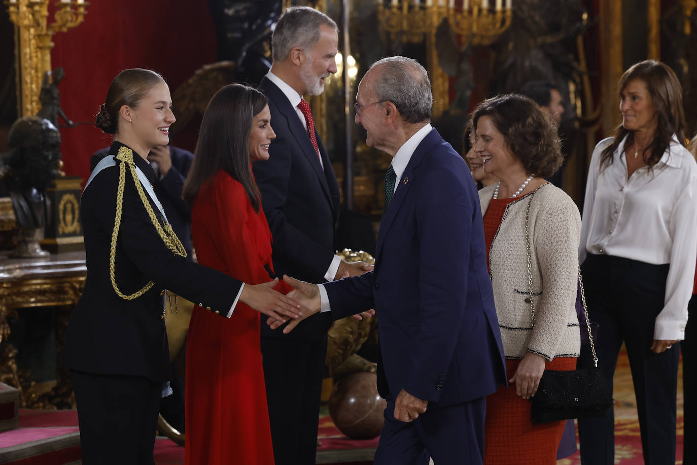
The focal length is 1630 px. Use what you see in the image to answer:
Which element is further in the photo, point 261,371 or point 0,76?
point 0,76

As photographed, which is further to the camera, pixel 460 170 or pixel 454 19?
pixel 454 19

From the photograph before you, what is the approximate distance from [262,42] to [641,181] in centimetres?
710

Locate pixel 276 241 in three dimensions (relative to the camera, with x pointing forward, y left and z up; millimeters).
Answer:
(5719, 254, -33)

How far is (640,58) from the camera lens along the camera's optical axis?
15742 mm

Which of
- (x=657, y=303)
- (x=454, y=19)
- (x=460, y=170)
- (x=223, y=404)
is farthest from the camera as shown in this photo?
(x=454, y=19)

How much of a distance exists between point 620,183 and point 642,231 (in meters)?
0.31

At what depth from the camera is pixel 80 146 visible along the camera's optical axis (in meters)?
13.4

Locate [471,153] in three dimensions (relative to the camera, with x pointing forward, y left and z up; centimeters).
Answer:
(584, -44, 28)

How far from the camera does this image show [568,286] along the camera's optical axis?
4922 millimetres

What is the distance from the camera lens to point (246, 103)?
5.30m

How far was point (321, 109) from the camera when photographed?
13258 millimetres

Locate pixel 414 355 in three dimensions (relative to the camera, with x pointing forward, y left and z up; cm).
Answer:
(416, -17, -31)

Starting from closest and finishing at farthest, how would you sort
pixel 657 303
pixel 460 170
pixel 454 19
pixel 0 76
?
1. pixel 460 170
2. pixel 657 303
3. pixel 0 76
4. pixel 454 19

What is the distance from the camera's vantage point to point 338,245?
506 inches

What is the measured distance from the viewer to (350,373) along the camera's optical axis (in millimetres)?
8922

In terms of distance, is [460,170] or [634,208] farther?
[634,208]

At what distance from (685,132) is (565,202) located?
6.28 ft

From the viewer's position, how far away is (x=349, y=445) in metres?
8.11

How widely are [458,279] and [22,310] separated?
7392mm

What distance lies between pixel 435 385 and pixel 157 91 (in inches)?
50.8

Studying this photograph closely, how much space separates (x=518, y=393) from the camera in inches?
192

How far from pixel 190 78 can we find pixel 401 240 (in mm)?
9536
